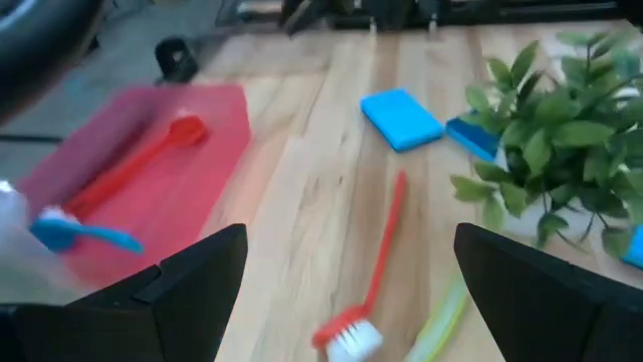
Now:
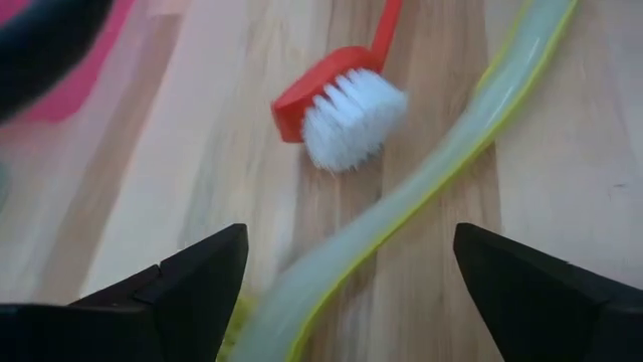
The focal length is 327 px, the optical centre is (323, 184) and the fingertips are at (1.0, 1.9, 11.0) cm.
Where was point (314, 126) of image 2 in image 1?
[335, 351]
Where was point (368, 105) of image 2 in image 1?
[363, 345]
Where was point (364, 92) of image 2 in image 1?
[362, 336]
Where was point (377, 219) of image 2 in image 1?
out of view
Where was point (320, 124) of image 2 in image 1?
[339, 351]
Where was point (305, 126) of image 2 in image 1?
[330, 349]
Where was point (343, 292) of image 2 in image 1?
out of view
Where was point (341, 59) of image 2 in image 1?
[350, 315]
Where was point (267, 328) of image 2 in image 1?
out of view
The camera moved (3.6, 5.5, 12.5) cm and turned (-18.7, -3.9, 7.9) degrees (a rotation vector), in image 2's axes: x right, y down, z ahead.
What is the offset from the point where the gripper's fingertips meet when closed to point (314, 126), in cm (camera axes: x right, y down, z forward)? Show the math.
In image 1: (335, 351)
Lens distortion: small
Without the rotation = (335, 351) rotated by (18.7, 3.9, -7.9) degrees = (369, 229)
Disparity in y = 229 - 126 = 103 px
Pixels from centre = 229 - 184 = 45 px
Depth = (focal length * move down - pixels from centre * move ahead) / disparity = (327 * 5.5 - 45 * 12.5) / 103 = (1798.5 - 562.5) / 103 = 1236 / 103 = 12.0 cm
Right of the camera = (x - centre x) * depth / focal length = (314 - 323) * 12.0 / 327 = -0.3 cm
Down from the camera = (y - centre y) * depth / focal length = (126 - 184) * 12.0 / 327 = -2.1 cm
From the fingertips = (right, down, depth) - fingertips = (-0.3, -2.1, 12.0) - (1.0, 1.9, 11.0) = (-1.3, -4.0, 1.0) cm
Would closing now pinch that exact spot? no
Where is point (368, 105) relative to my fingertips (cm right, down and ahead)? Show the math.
In image 1: (363, 345)
Lens distortion: small
Without the rotation = (363, 345) rotated by (18.7, 3.9, -7.9) degrees = (394, 221)
Disparity in y = 221 - 105 = 116 px
Pixels from centre = 221 - 184 = 37 px
Depth = (focal length * move down - pixels from centre * move ahead) / disparity = (327 * 5.5 - 37 * 12.5) / 116 = (1798.5 - 462.5) / 116 = 1336 / 116 = 11.5 cm
Right of the camera = (x - centre x) * depth / focal length = (368 - 323) * 11.5 / 327 = 1.6 cm
Down from the camera = (y - centre y) * depth / focal length = (105 - 184) * 11.5 / 327 = -2.8 cm
From the fingertips = (right, down, depth) - fingertips = (1.6, -2.8, 11.5) - (1.0, 1.9, 11.0) = (0.6, -4.7, 0.5) cm
Would closing now pinch that exact spot? no
